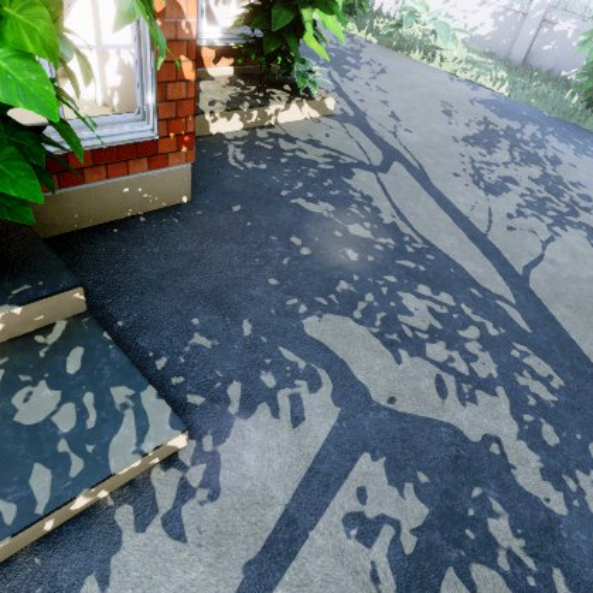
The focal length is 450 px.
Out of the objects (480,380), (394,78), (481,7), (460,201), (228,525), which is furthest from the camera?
(481,7)

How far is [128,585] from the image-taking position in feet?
5.63

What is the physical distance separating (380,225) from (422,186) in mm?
1209

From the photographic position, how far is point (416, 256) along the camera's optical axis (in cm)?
399

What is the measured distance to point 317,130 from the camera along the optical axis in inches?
232

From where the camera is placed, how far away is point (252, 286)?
10.8ft

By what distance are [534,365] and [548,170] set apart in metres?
4.24

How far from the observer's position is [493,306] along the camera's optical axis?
3613mm

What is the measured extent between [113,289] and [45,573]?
174cm

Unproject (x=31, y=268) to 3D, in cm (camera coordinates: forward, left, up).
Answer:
(252, 145, 15)

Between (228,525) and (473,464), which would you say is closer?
(228,525)

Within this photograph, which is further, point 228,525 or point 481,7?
point 481,7

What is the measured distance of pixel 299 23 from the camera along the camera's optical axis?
5.10 meters

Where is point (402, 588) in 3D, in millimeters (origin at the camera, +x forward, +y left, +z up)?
(1873, -461, -1268)

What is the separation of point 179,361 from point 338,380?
960mm

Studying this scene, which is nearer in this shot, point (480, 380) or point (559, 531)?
point (559, 531)

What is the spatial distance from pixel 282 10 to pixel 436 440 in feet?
14.1

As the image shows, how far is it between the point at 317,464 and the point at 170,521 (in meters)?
0.75

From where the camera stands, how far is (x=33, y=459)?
6.22ft

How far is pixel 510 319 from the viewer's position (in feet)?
11.6

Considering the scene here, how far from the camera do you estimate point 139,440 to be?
2.04m

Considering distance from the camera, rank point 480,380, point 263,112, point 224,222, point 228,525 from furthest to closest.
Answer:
point 263,112 > point 224,222 > point 480,380 > point 228,525

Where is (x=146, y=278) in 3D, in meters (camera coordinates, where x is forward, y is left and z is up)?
(3.15, 1.03, 0.12)
